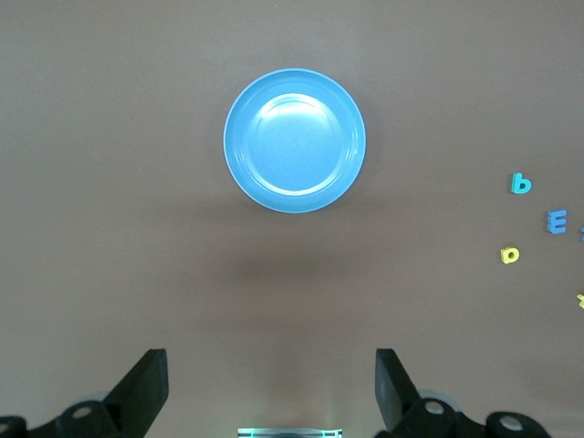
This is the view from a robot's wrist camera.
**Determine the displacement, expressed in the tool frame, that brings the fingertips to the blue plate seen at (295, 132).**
1.0cm to the right / 16.0cm up / 35.6cm forward.

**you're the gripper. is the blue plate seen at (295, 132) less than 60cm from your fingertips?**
Yes.

